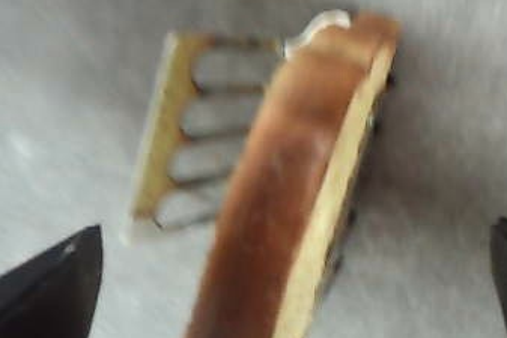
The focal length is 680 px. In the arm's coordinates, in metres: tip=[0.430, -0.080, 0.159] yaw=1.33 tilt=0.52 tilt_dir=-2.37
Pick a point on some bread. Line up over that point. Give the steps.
Bread: pixel (280, 241)
Spot straight below the gripper: (306, 239)
Error right in the picture ~ -0.005 m
Error up in the picture ~ 0.000 m
Picture right, in the arm's axes = (cos(yaw), sin(yaw)) = (cos(1.33), sin(1.33)) = (0.238, 0.971)
Picture up, in the arm's axes = (-sin(yaw), cos(yaw)) = (-0.971, 0.238)
Move = error right * picture right + error up * picture up = -0.005 * (0.238, 0.971) + 0.000 * (-0.971, 0.238) = (-0.001, -0.005) m
Goal = tip + move = (0.430, -0.080) + (-0.001, -0.005) = (0.429, -0.085) m
Distance to move = sqrt((-0.001)**2 + (-0.005)**2) = 0.005 m
Lined up before moving (within 0.02 m)? 0.005 < 0.02, so yes
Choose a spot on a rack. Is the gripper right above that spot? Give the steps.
Rack: pixel (200, 138)
Spot straight below the gripper: (306, 239)
Error right in the picture ~ -0.108 m
Error up in the picture ~ -0.001 m
Picture right, in the arm's axes = (cos(yaw), sin(yaw)) = (cos(1.33), sin(1.33)) = (0.238, 0.971)
Picture up, in the arm's axes = (-sin(yaw), cos(yaw)) = (-0.971, 0.238)
Move = error right * picture right + error up * picture up = -0.108 * (0.238, 0.971) + (-0.001) * (-0.971, 0.238) = (-0.025, -0.105) m
Goal = tip + move = (0.430, -0.080) + (-0.025, -0.105) = (0.405, -0.185) m
Distance to move = sqrt((-0.025)**2 + (-0.105)**2) = 0.108 m
Lined up (within 0.02 m)? 0.108 >= 0.02, so no
